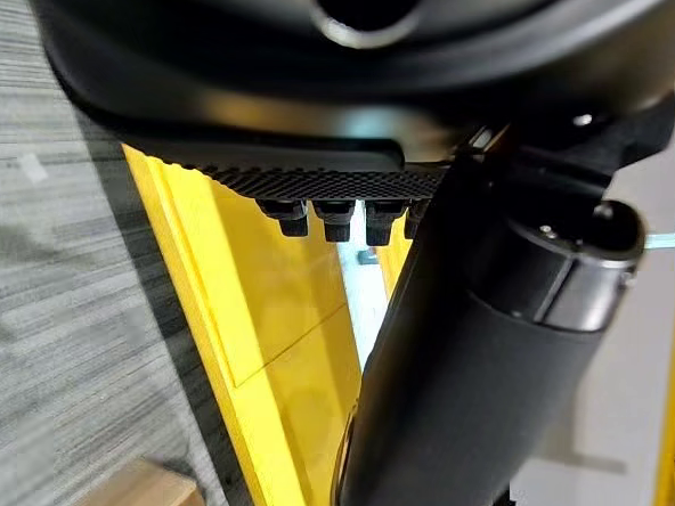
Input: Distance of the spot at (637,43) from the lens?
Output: Approx. 1.5 inches.
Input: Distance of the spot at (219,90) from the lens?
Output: Approx. 2.1 inches.
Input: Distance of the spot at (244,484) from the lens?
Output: Approx. 37.2 inches.
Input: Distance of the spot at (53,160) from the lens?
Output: Approx. 24.3 inches.
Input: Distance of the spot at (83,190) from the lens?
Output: Approx. 25.7 inches.
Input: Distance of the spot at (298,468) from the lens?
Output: Approx. 31.5 inches.
